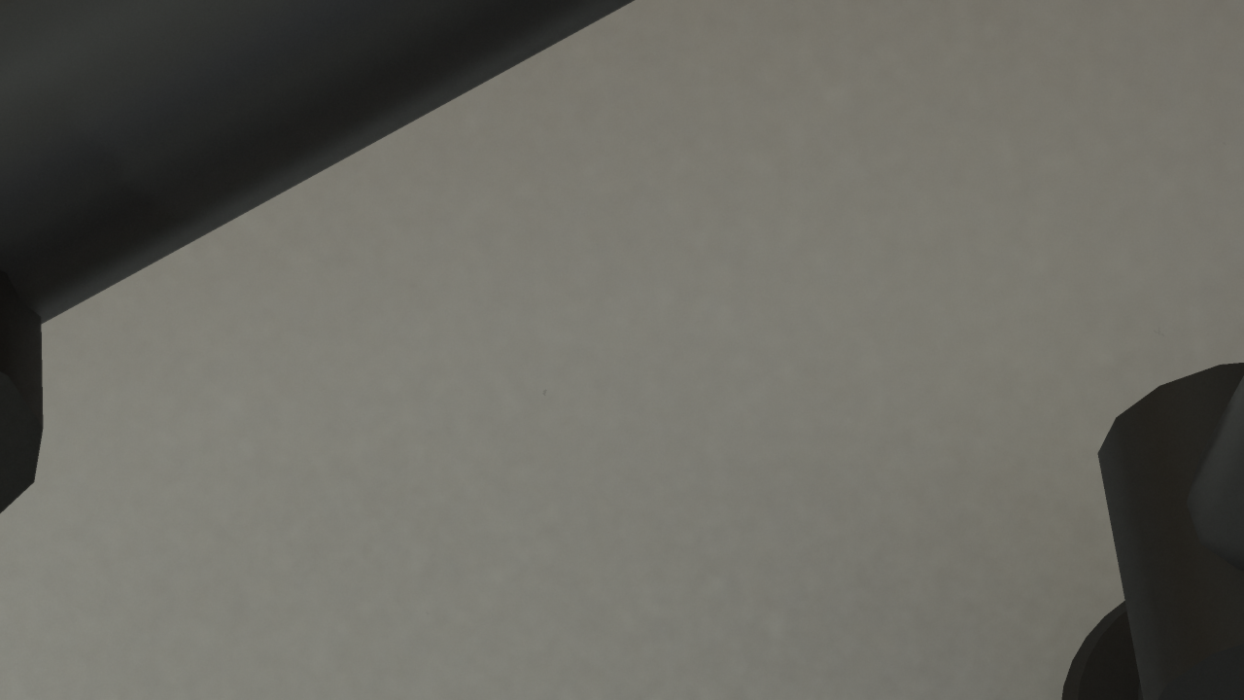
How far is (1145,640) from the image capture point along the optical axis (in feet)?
3.259

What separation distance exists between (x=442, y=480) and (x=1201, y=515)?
250mm

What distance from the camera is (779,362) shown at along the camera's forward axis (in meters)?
1.175

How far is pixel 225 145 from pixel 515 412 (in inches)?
20.04

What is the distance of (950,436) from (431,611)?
0.486 ft

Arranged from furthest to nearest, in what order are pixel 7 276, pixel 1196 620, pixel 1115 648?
pixel 1115 648 > pixel 1196 620 > pixel 7 276

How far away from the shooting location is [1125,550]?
1009 millimetres

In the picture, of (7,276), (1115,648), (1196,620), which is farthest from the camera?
(1115,648)

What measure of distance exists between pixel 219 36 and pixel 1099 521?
530 mm

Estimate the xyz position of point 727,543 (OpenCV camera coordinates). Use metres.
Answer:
(0.028, 0.051, 1.142)

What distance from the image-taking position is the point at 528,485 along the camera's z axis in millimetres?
1155

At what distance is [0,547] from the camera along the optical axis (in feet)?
3.771

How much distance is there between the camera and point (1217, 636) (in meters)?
0.970

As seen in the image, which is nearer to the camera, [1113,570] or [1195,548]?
[1195,548]

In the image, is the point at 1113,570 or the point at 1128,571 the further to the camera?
the point at 1113,570

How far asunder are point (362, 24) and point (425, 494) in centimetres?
50.6

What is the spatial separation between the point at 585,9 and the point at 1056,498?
0.503m

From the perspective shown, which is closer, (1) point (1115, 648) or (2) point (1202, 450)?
(2) point (1202, 450)

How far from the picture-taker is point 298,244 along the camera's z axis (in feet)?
3.948

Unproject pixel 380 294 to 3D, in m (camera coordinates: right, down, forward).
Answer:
(-0.067, -0.015, 1.193)

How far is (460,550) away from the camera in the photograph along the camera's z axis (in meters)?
1.144

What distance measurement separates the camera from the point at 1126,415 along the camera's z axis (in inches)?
40.04

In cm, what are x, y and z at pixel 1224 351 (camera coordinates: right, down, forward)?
(16.4, 0.0, 117.2)
